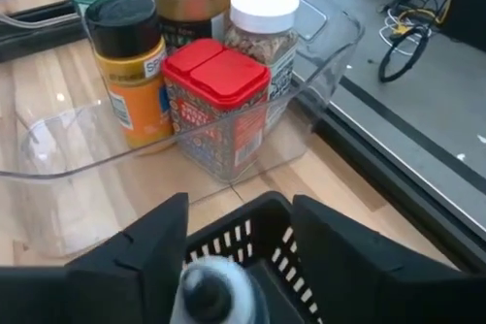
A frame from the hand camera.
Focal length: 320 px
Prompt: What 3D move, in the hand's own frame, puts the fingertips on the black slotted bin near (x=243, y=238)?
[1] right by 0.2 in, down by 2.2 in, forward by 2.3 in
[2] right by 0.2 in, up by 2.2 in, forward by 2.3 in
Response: 1

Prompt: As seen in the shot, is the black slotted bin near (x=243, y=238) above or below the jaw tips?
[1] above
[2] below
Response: 2

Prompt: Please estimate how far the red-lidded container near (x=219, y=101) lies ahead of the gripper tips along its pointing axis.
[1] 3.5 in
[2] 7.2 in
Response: 1

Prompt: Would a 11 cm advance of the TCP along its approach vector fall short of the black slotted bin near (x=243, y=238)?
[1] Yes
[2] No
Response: 2

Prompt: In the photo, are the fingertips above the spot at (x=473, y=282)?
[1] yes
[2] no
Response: 1

